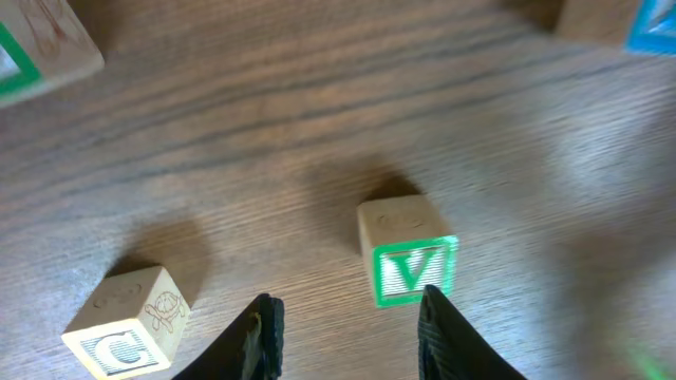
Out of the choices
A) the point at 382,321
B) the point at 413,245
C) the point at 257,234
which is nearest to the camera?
the point at 413,245

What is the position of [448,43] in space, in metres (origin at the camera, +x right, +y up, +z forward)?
(0.037, 0.049, 0.113)

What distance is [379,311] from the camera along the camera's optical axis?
0.555 feet

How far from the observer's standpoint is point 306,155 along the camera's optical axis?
12.8 centimetres

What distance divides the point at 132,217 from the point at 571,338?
0.764 ft

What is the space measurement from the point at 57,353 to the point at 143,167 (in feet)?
0.373

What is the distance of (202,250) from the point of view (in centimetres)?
14.3

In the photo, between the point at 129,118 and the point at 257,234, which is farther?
the point at 257,234

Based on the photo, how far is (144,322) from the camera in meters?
0.125

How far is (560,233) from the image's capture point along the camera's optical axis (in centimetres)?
15.6

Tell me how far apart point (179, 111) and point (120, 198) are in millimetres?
43

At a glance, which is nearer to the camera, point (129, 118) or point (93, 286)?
point (129, 118)

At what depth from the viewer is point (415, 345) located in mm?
184

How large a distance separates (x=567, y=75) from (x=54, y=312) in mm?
232

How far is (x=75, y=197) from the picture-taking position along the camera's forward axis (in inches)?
5.07

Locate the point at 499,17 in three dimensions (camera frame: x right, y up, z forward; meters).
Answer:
(0.053, 0.057, 0.111)

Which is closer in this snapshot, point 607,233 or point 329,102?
point 329,102

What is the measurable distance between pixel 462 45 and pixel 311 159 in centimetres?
6.5

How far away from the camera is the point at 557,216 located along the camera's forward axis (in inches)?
5.94

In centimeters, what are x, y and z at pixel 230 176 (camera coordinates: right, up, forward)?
(-4.0, 0.5, 12.9)

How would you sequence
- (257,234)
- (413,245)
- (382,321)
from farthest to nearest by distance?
(382,321) → (257,234) → (413,245)

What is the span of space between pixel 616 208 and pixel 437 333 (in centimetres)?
13.9

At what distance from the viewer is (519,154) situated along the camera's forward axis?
0.134 metres
